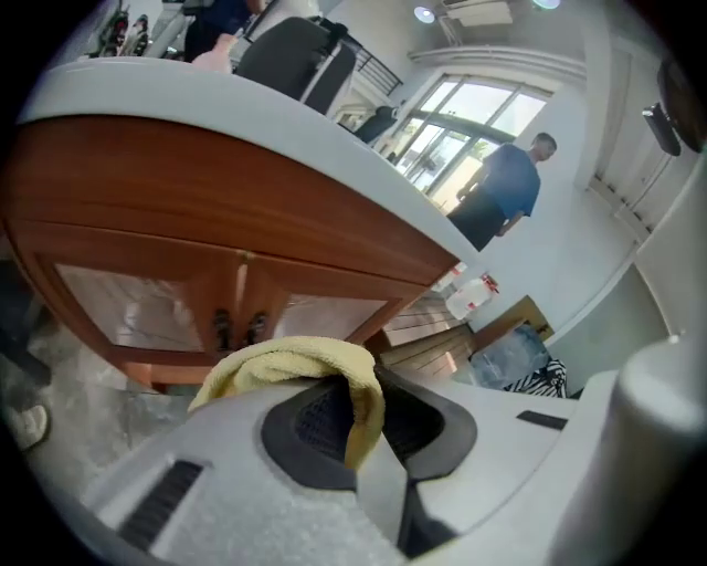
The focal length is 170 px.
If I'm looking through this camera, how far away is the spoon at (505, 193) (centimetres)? not in the image
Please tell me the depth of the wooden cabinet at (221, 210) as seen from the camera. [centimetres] approximately 7.8 cm
